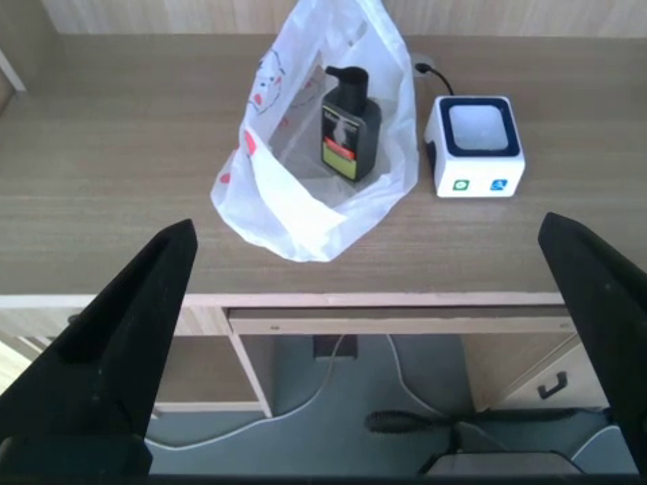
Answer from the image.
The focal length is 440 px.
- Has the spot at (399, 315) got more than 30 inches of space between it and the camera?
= No.
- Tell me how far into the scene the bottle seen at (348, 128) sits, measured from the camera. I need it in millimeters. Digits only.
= 460
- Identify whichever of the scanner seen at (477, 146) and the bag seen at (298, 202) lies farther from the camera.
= scanner
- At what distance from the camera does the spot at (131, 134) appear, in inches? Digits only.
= 22.1
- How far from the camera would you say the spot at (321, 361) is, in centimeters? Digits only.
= 107.4
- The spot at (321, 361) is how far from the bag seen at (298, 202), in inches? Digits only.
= 29.6
